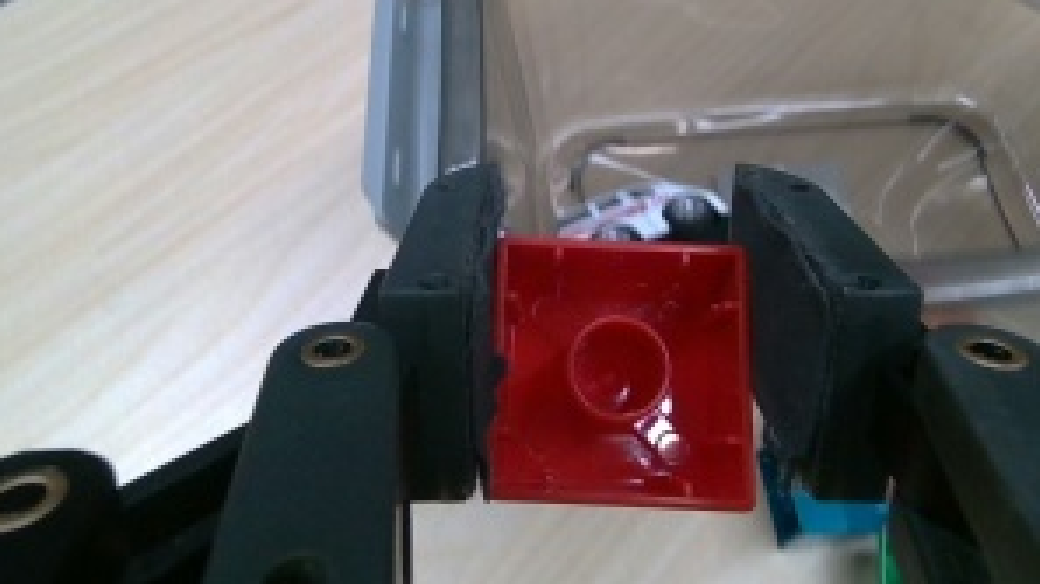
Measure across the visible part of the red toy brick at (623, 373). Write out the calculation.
True size ≈ 3.1 cm
Endpoints: (618, 506), (628, 244)
Size in the image = √((628 - 618)² + (506 - 244)²) = 262 px
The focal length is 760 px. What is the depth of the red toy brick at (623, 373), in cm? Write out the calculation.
Depth = focal length × true size / size in the image = 760 × 3.1 / 262 = 9.0 cm
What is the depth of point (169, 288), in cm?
29.8
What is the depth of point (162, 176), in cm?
32.7
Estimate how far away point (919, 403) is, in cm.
7.1
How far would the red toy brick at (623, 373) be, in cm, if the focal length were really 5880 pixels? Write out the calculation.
Depth = focal length × true size / size in the image = 5880 × 3.1 / 262 = 69.6 cm
